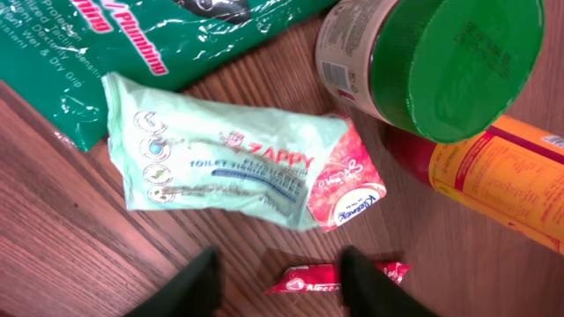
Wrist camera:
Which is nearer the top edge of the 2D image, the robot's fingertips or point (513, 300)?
The robot's fingertips.
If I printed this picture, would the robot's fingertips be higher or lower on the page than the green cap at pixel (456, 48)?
Lower.
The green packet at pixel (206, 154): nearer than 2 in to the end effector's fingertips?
No.
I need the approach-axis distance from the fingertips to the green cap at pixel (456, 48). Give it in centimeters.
Roughly 4.2 cm.
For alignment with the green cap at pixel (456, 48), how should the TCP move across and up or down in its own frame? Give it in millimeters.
Right by 66 mm / up by 63 mm.
